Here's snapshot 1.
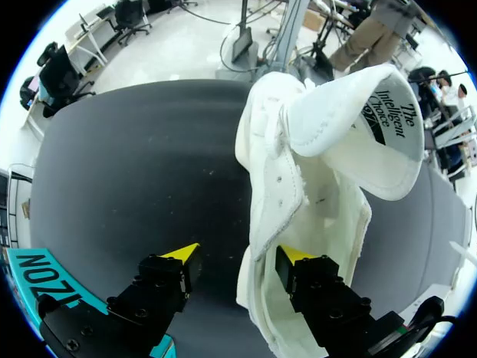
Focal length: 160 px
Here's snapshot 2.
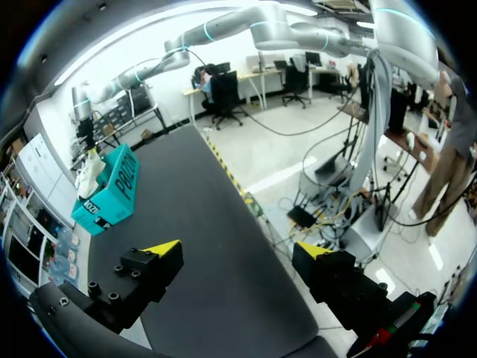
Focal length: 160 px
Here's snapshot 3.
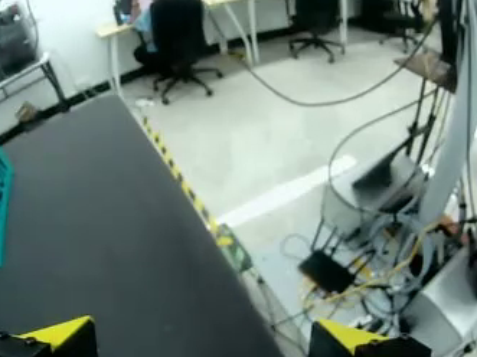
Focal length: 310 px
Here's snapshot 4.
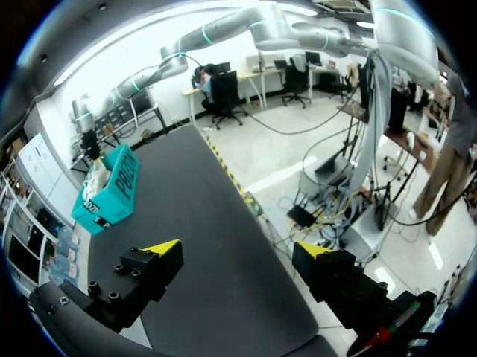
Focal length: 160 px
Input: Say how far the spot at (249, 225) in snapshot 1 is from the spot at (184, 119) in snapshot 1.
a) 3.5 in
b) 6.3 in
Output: b
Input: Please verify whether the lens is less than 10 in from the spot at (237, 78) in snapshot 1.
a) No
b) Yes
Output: a
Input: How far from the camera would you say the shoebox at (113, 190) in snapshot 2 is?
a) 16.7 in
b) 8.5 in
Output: a
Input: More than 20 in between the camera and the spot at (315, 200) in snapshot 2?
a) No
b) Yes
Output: b
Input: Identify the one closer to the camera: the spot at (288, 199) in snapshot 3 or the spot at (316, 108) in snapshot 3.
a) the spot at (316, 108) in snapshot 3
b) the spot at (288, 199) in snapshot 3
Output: b
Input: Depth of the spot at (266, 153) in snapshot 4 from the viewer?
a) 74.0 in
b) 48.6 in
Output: a
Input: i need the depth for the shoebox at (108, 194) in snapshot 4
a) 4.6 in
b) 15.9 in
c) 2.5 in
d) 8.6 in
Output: b
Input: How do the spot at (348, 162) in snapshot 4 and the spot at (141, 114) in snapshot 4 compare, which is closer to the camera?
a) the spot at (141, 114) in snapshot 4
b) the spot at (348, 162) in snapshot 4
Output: b
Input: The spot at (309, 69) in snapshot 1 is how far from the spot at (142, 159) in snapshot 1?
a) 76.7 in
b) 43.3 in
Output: b
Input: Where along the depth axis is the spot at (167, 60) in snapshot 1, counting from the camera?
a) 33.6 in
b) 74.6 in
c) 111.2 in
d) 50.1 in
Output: d
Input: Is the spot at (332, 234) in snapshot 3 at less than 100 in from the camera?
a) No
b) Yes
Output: b
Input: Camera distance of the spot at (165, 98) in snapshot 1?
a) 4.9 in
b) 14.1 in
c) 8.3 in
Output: c
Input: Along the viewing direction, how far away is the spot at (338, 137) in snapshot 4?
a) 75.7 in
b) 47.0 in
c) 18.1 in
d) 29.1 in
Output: a
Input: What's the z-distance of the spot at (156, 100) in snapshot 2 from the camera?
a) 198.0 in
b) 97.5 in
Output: b
